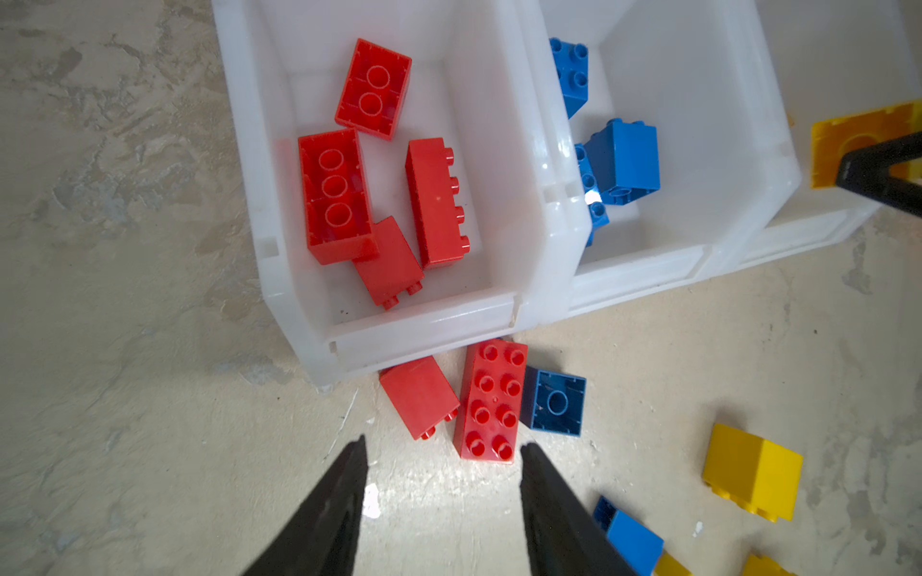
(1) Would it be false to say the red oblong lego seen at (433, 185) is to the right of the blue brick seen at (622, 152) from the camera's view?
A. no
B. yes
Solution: B
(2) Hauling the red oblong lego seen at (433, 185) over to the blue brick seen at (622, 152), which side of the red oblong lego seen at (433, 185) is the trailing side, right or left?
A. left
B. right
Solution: A
